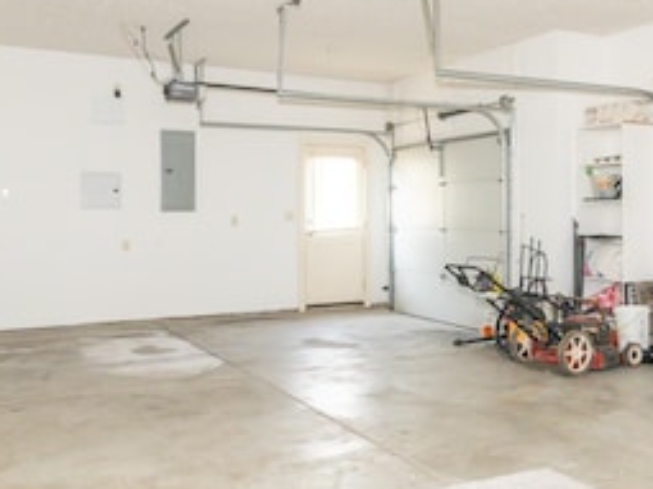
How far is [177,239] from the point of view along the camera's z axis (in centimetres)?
942

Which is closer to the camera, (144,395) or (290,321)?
(144,395)

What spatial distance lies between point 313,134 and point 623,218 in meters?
4.51

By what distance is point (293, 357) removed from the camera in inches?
271

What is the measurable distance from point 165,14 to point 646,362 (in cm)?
521

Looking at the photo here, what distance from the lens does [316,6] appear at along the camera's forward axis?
6.52m

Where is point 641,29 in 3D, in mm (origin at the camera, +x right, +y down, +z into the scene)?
(3020, -2061, 6847)

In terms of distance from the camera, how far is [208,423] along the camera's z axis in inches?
190

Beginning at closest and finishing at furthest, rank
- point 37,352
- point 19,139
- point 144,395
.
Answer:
point 144,395, point 37,352, point 19,139

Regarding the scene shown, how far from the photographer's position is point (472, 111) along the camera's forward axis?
8158 millimetres

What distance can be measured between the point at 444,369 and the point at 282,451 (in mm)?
2259

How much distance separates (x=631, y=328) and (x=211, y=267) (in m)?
5.24

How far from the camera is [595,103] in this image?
708 centimetres

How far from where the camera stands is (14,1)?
6.76 meters

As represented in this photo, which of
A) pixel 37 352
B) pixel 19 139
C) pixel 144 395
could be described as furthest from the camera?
pixel 19 139

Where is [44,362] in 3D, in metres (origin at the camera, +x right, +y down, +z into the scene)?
(-2.30, 0.97, 6.88)

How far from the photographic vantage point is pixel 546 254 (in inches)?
287

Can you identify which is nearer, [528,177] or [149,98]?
[528,177]

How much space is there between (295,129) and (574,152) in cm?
392

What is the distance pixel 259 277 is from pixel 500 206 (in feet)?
10.9

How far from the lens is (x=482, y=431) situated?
442 cm

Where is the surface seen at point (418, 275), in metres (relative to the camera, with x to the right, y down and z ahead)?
(1.20, 0.38, 9.58)

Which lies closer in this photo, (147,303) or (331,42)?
(331,42)
